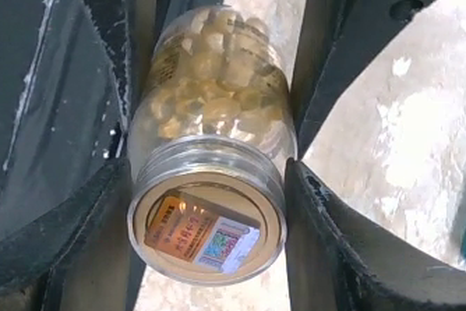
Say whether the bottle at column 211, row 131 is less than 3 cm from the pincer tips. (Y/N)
Y
